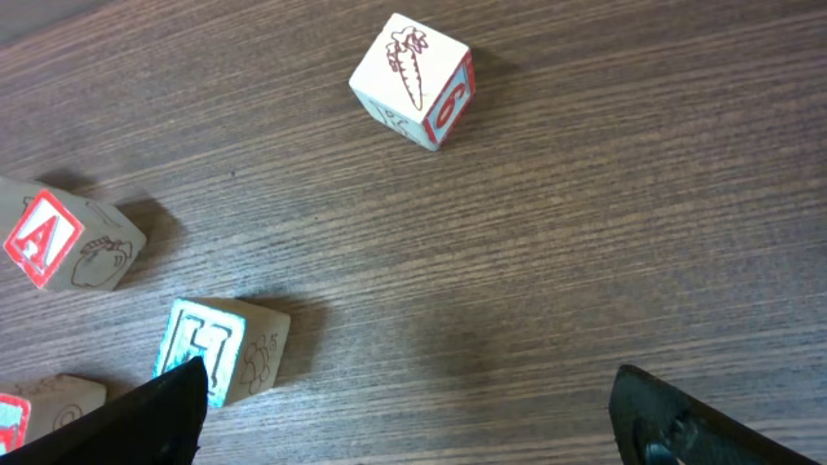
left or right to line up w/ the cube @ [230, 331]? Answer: left
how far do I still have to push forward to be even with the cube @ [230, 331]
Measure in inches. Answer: 1.6
